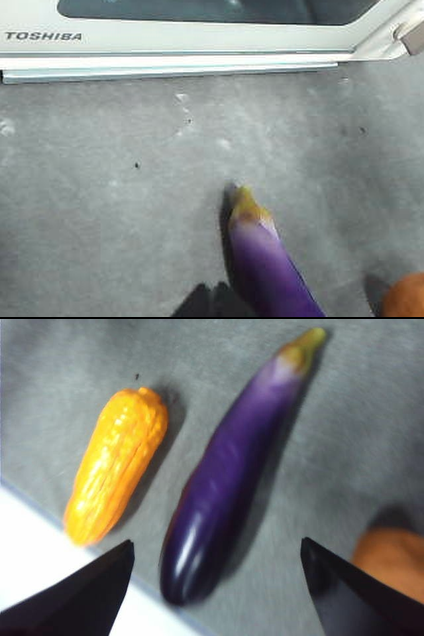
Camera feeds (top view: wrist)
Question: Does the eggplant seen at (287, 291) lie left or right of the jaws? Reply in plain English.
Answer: Pretty sure it's right.

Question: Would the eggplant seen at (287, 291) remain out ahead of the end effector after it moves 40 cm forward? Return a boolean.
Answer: false

